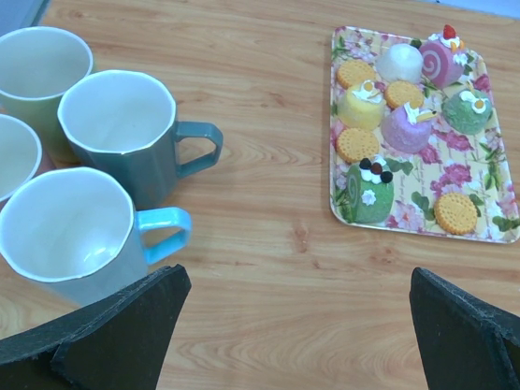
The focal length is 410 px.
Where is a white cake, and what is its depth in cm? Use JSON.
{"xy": [398, 65], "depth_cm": 50.1}
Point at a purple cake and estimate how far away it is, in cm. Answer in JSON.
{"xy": [407, 126], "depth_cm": 44.9}
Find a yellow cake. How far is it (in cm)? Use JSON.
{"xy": [363, 105], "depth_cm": 45.5}
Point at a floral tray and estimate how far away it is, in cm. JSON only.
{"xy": [459, 164], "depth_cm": 47.7}
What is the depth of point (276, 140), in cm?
45.4
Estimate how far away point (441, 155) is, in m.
0.477
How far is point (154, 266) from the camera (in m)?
0.365
